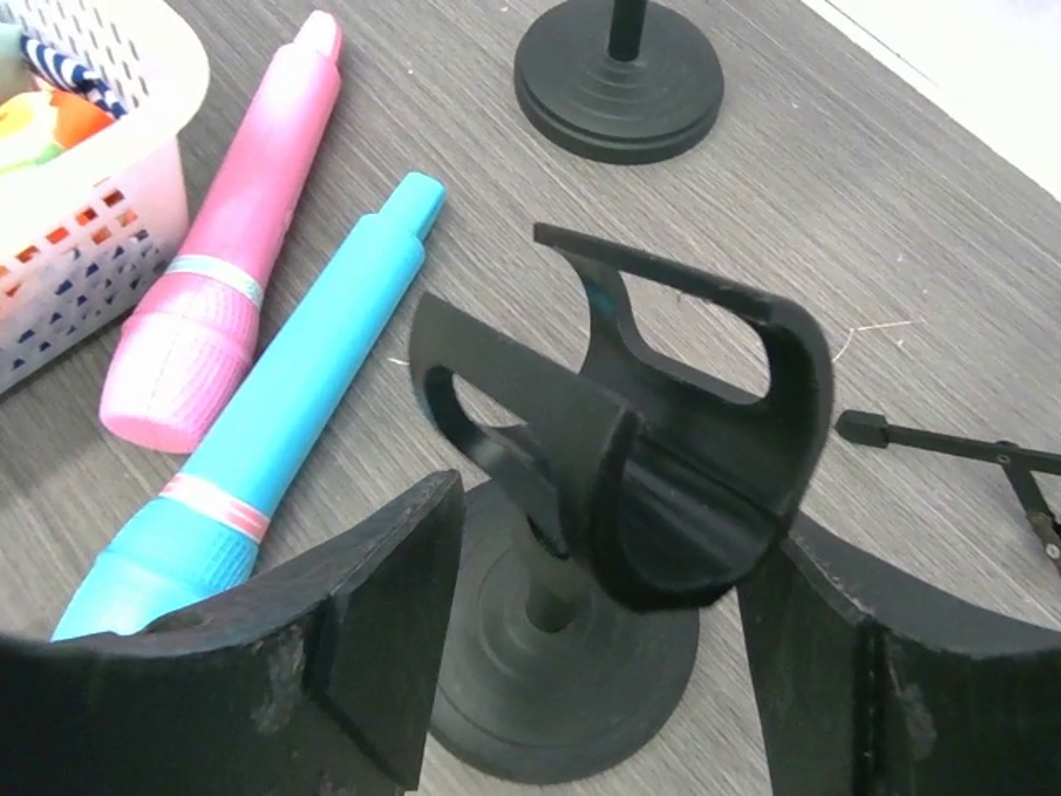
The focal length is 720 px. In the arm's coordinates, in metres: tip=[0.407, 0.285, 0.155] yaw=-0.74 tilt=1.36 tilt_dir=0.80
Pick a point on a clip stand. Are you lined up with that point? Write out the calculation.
Clip stand: at (634, 415)
Where the gripper would land if it went straight down: (593, 493)
Error right in the picture ≈ -0.005 m (measured in the arm's xy plane; from this camera angle, the point appears right of the landing spot)
Error up in the picture ≈ -0.021 m (measured in the arm's xy plane; from this camera angle, the point appears above the landing spot)
Picture right, in the arm's axes = (cos(yaw), sin(yaw)) = (cos(-0.74), sin(-0.74)) = (0.738, -0.674)
Picture up, in the arm's axes = (-sin(yaw), cos(yaw)) = (0.674, 0.738)
Move = error right × picture right + error up × picture up = -0.005 × (0.738, -0.674) + (-0.021) × (0.674, 0.738) = (-0.018, -0.012) m
Goal = tip + move = (0.407, 0.285) + (-0.018, -0.012) = (0.389, 0.273) m
Length of the move = √((-0.018)² + (-0.012)²) = 0.022 m
Lined up (within 0.02 m)? 0.022 ≥ 0.02, so no
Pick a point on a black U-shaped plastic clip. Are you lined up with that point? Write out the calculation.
Black U-shaped plastic clip: at (654, 465)
Where the gripper would land if it went straight down: (593, 493)
Error right in the picture ≈ 0.004 m
Error up in the picture ≈ -0.013 m (measured in the arm's xy plane; from this camera angle, the point appears above the landing spot)
Picture right, in the arm's axes = (cos(yaw), sin(yaw)) = (cos(-0.74), sin(-0.74)) = (0.738, -0.674)
Picture up, in the arm's axes = (-sin(yaw), cos(yaw)) = (0.674, 0.738)
Move = error right × picture right + error up × picture up = 0.004 × (0.738, -0.674) + (-0.013) × (0.674, 0.738) = (-0.006, -0.012) m
Goal = tip + move = (0.407, 0.285) + (-0.006, -0.012) = (0.401, 0.273) m
Length of the move = √((-0.006)² + (-0.012)²) = 0.013 m
Lined up (within 0.02 m)? 0.013 < 0.02, so yes
